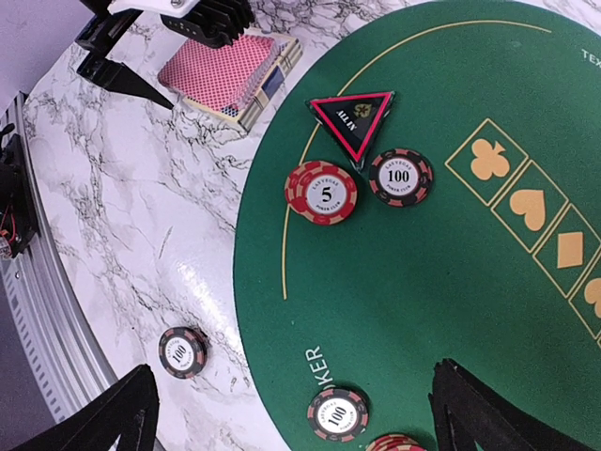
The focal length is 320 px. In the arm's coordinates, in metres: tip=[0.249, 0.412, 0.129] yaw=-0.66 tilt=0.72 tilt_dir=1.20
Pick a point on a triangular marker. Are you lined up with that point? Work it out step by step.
Triangular marker: at (351, 117)
Spot straight below the gripper: (338, 340)
Gap right in the image ~ 0.018 m
Gap up in the image ~ 0.152 m
Image right, in the arm's axes = (cos(yaw), sin(yaw)) = (cos(-0.66), sin(-0.66)) = (0.790, -0.613)
Image up, in the arm's axes = (-sin(yaw), cos(yaw)) = (0.613, 0.790)
Move = gap right * image right + gap up * image up = 0.018 * (0.790, -0.613) + 0.152 * (0.613, 0.790) = (0.107, 0.109) m
Goal = tip + move = (0.249, 0.412) + (0.107, 0.109) = (0.356, 0.521) m
Distance to move = sqrt(0.107**2 + 0.109**2) = 0.153 m
Lined up (within 0.02 m)? 0.153 >= 0.02, so no
